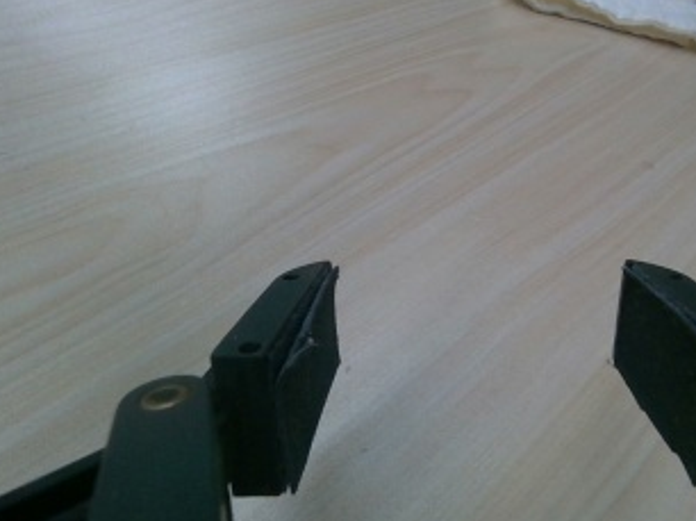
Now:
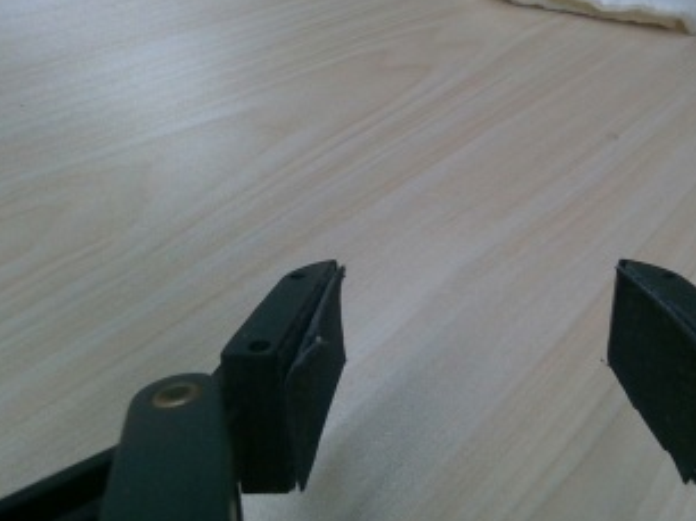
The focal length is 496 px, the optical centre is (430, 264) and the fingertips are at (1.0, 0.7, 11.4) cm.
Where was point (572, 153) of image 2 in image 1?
[607, 179]
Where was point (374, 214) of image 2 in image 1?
[420, 235]
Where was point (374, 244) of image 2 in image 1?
[421, 265]
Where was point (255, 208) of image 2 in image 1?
[307, 225]
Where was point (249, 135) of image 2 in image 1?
[299, 153]
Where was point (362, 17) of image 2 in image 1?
[404, 40]
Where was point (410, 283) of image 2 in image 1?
[456, 304]
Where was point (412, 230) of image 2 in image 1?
[457, 252]
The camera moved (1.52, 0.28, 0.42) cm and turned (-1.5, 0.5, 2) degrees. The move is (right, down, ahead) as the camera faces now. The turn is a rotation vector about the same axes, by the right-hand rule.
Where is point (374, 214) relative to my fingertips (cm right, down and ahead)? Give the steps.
Same point in image 1: (420, 235)
Lens distortion: small
With the camera's turn undone = (420, 235) rotated by (1.5, -0.5, -2) degrees = (414, 222)
Parallax in x = 414 - 374 = 40 px
Pixels from centre = 414 - 430 = -16 px
Depth = (focal length * move right - pixels from centre * move ahead) / parallax = (496 * 1.52 - (-16) * 0.42) / 40 = (753.92 - (-6.72)) / 40 = 760.64 / 40 = 19.0 cm
Right of the camera = (x - centre x) * depth / focal length = (374 - 430) * 19.0 / 496 = -2.1 cm
Down from the camera = (y - centre y) * depth / focal length = (214 - 264) * 19.0 / 496 = -1.9 cm
Offset = (right, down, depth) - fingertips = (-2.1, -1.9, 19.0) - (1.0, 0.7, 11.4) = (-3.1, -2.6, 7.6) cm
Between the fingers? no
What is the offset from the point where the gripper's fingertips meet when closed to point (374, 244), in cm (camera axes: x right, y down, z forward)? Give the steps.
Same point in image 1: (421, 265)
Lens distortion: small
With the camera's turn undone = (421, 265) rotated by (1.5, -0.5, -2) degrees = (416, 252)
Parallax in x = 416 - 374 = 42 px
Pixels from centre = 416 - 430 = -14 px
Depth = (focal length * move right - pixels from centre * move ahead) / parallax = (496 * 1.52 - (-14) * 0.42) / 42 = (753.92 - (-5.88)) / 42 = 759.8 / 42 = 18.1 cm
Right of the camera = (x - centre x) * depth / focal length = (374 - 430) * 18.1 / 496 = -2.0 cm
Down from the camera = (y - centre y) * depth / focal length = (244 - 264) * 18.1 / 496 = -0.7 cm
Offset = (right, down, depth) - fingertips = (-2.0, -0.7, 18.1) - (1.0, 0.7, 11.4) = (-3.0, -1.4, 6.7) cm
Between the fingers? no
